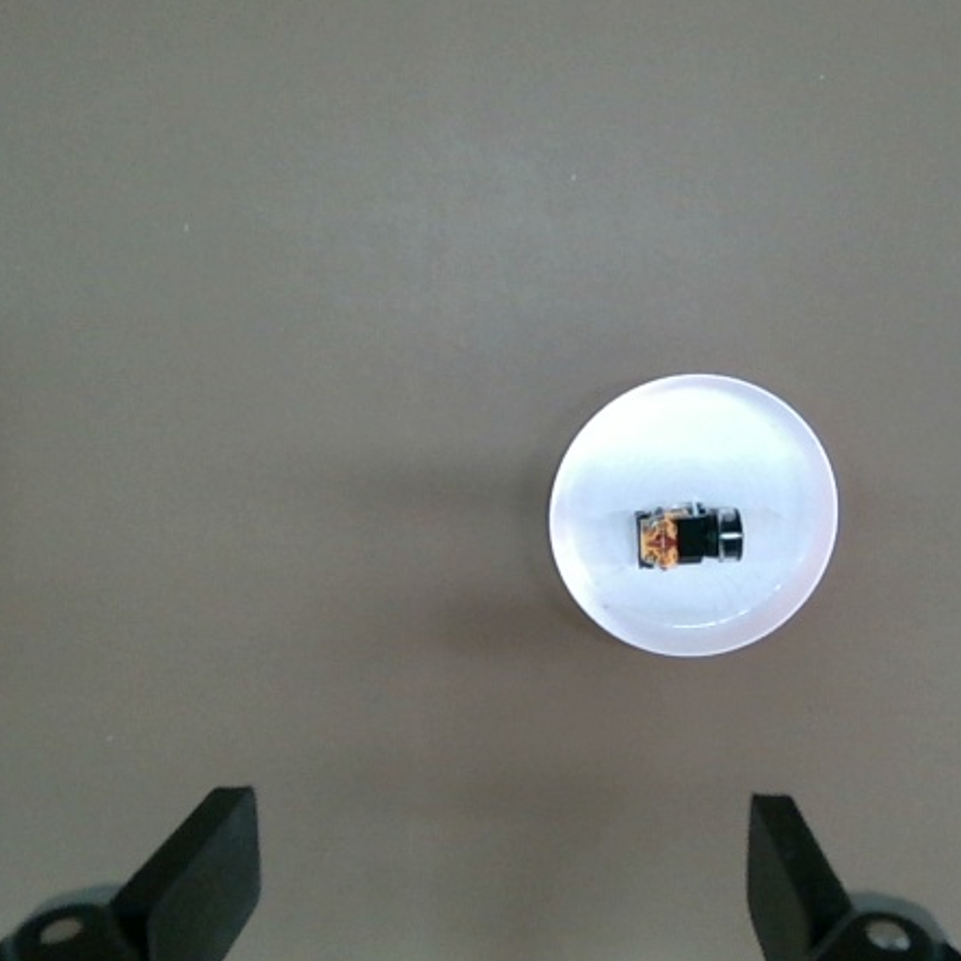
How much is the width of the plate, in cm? 18.6 cm
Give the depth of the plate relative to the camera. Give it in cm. 54.3 cm
